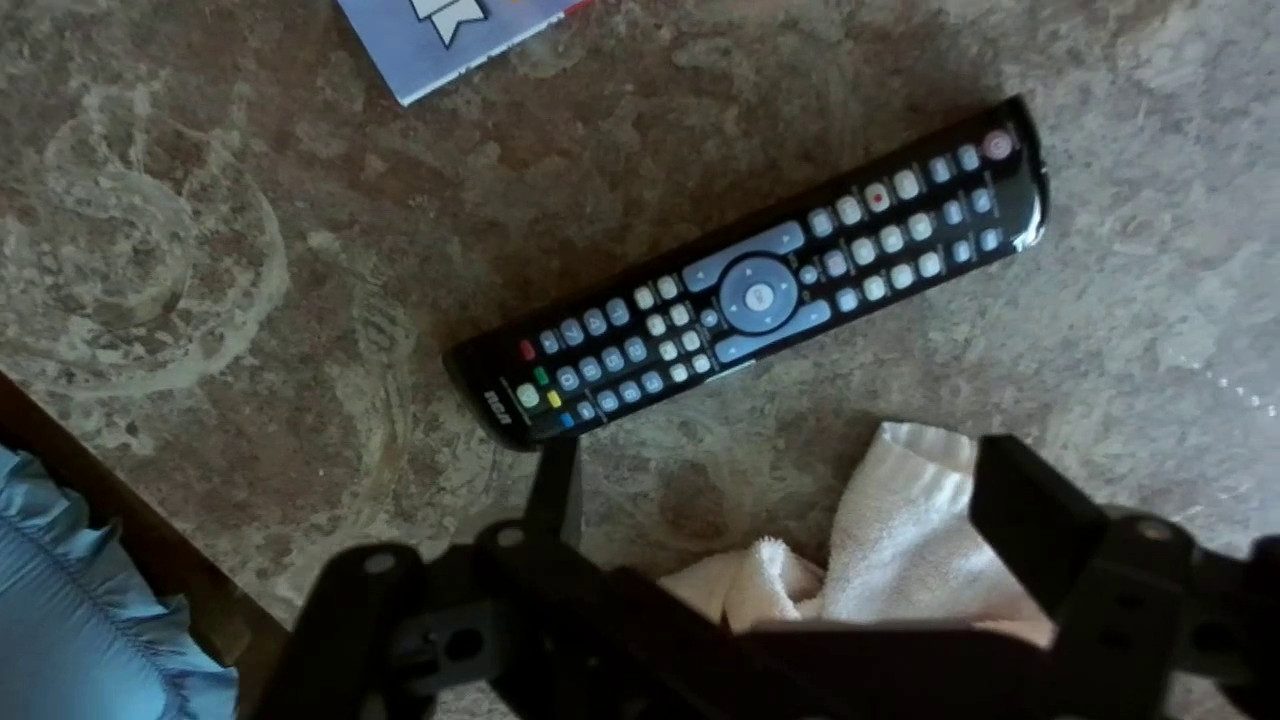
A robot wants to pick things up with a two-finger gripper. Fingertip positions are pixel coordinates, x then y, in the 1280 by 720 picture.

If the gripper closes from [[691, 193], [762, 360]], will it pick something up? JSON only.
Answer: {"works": true}

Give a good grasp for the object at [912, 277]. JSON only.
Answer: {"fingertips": [[688, 178], [767, 372]]}

